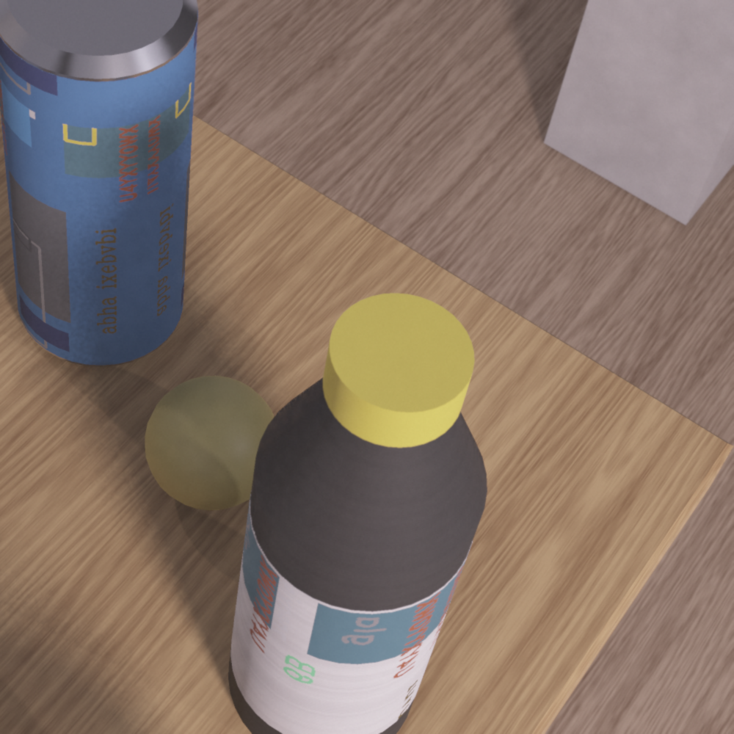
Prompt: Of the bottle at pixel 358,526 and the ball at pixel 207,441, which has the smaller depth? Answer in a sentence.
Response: The closer one is the bottle.

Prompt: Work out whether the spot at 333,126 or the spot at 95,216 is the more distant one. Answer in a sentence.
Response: It would be the spot at 333,126.

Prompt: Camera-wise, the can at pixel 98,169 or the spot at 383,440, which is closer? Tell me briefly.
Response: Going with the spot at 383,440.

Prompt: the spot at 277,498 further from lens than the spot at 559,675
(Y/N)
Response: N

